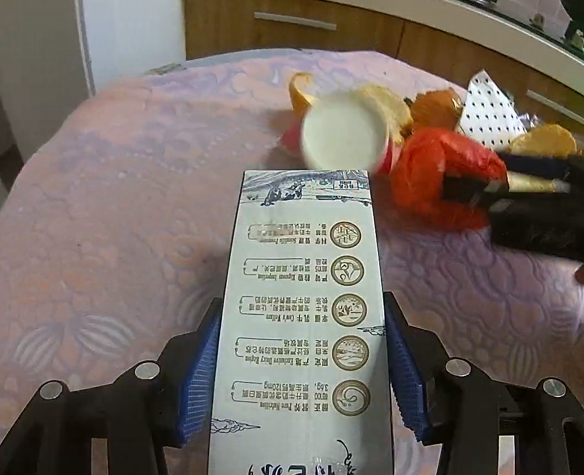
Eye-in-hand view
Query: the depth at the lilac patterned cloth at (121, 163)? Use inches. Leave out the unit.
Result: 9.1
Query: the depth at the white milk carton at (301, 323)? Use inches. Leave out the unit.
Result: 4.1
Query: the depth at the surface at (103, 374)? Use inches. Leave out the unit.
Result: 5.4
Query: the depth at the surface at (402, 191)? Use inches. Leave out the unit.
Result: 7.4
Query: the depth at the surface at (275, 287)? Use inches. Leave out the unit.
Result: 4.4
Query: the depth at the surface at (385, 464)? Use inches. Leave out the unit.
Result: 3.0
